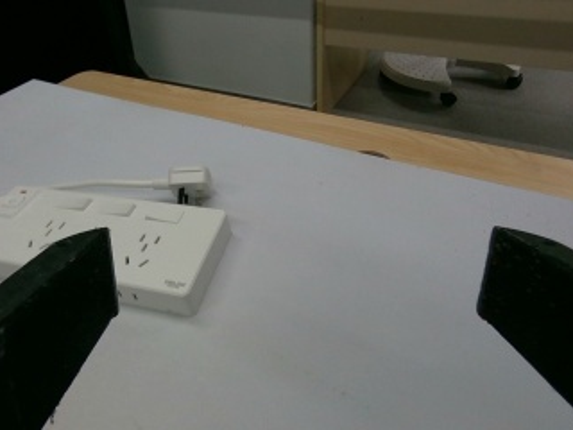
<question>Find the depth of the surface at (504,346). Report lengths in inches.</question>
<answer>It's roughly 9.6 in from the lens.</answer>
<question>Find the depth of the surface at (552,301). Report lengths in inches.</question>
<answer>It's roughly 3.1 in from the lens.</answer>
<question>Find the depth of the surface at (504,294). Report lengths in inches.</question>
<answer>It's roughly 3.5 in from the lens.</answer>
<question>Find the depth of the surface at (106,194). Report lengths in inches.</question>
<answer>It's roughly 14.5 in from the lens.</answer>
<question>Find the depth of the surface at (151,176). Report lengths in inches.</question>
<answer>It's roughly 15.4 in from the lens.</answer>
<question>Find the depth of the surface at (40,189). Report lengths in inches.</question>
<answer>It's roughly 13.5 in from the lens.</answer>
